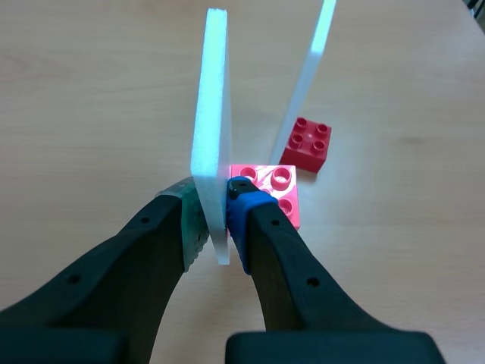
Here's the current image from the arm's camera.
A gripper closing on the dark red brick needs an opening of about 2.9 centimeters.
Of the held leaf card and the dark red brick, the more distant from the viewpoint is the dark red brick.
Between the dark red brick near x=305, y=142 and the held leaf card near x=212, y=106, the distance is 15.2 centimeters.
